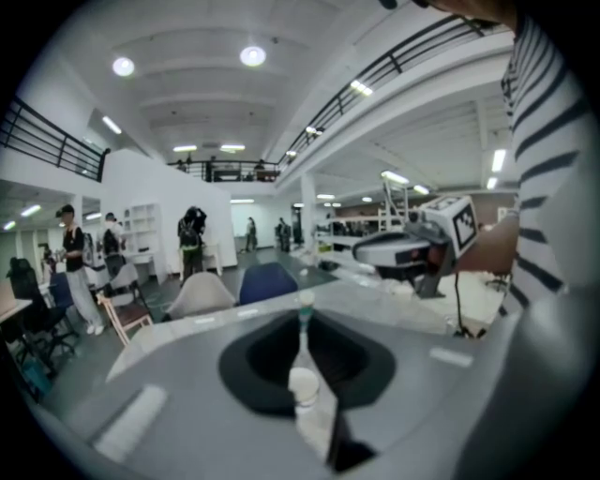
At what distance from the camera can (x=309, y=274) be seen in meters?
2.89

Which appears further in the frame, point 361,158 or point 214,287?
point 361,158

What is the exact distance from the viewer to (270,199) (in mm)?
5672

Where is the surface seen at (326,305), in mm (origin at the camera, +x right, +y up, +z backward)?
(122, -298, -617)

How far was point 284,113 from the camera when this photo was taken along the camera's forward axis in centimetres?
363.8

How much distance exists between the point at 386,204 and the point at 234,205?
16.725 ft

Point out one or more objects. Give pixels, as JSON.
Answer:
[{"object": "straw", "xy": [305, 306]}]

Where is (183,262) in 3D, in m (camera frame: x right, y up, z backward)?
(-2.288, -0.429, -2.287)

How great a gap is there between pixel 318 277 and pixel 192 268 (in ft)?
8.26

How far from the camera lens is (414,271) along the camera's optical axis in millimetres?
186

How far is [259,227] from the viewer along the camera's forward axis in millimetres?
5606

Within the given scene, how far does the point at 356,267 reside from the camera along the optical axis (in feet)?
8.22

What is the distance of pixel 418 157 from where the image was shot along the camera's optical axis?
2560mm

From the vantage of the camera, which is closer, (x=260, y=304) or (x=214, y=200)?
(x=260, y=304)

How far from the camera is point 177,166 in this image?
362.3 cm

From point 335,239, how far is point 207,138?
6402mm

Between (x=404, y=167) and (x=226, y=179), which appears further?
(x=226, y=179)

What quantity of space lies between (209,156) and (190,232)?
478.8cm
